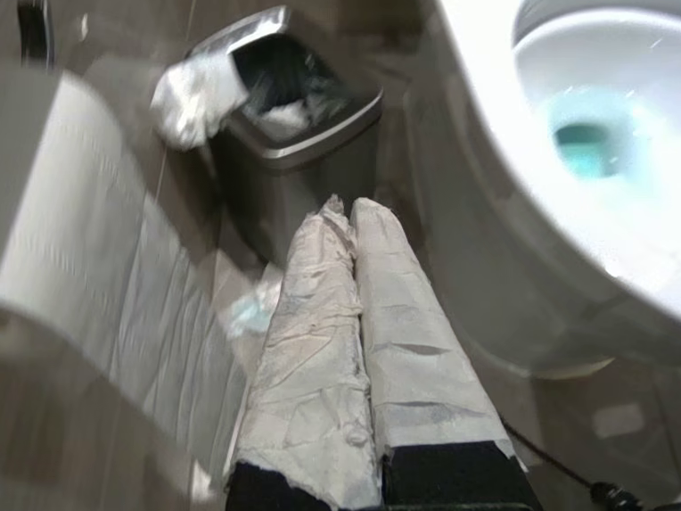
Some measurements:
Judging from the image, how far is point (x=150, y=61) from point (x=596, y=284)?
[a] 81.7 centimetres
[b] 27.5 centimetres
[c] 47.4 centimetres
c
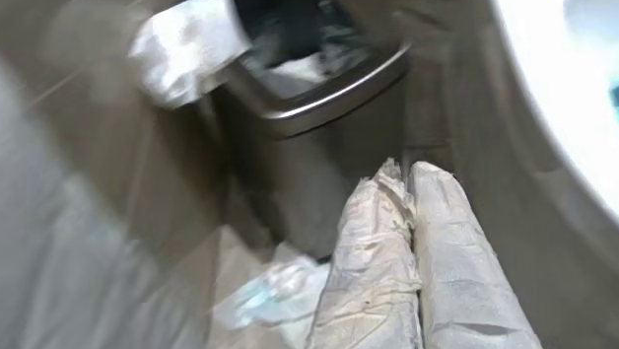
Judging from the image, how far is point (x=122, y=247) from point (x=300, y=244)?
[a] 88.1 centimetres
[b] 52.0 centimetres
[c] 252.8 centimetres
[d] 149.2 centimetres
b
